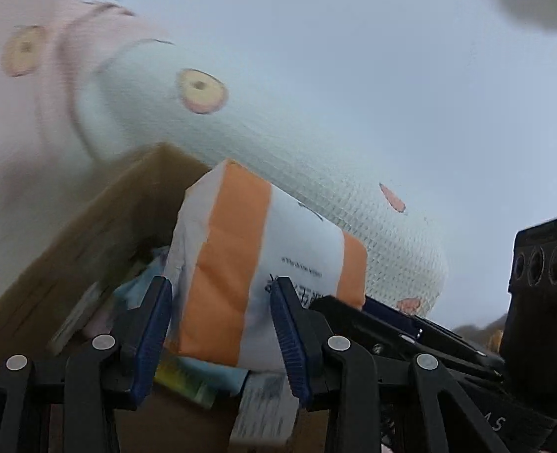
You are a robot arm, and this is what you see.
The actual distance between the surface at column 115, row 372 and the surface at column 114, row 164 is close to 28.2 cm.
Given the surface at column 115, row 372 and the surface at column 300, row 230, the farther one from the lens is the surface at column 300, row 230.
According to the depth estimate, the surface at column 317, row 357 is 8.5 cm from the camera.
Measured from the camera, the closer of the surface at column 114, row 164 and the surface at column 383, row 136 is the surface at column 114, row 164.
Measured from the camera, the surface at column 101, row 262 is 23.4 cm away.
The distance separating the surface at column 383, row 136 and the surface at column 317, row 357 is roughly 34.7 cm.
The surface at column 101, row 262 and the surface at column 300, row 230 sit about 18.5 cm from each other.
